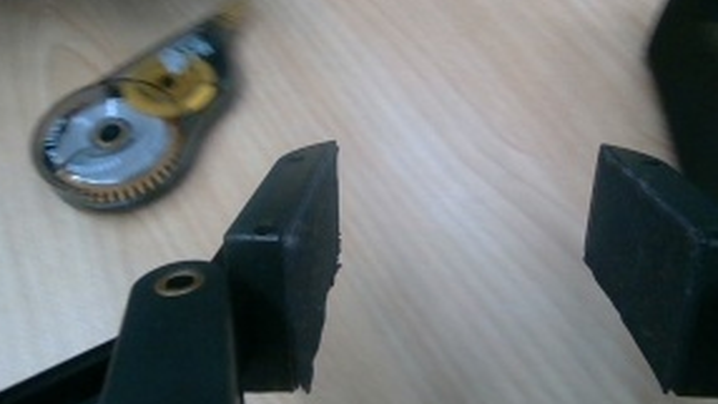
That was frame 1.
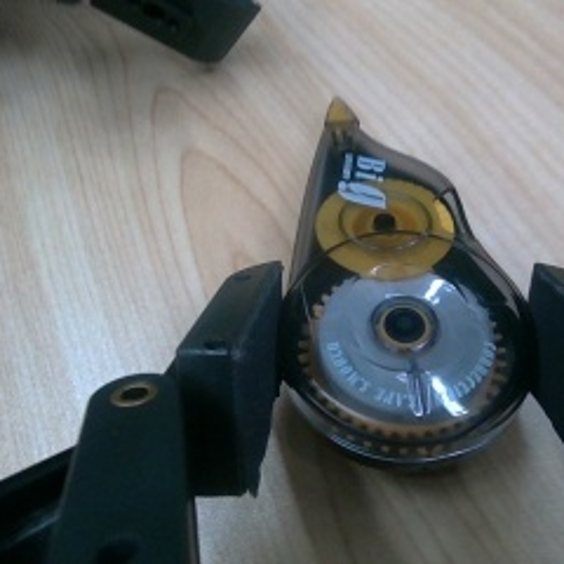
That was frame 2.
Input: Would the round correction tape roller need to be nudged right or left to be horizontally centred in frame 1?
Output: right
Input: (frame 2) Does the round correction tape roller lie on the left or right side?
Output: right
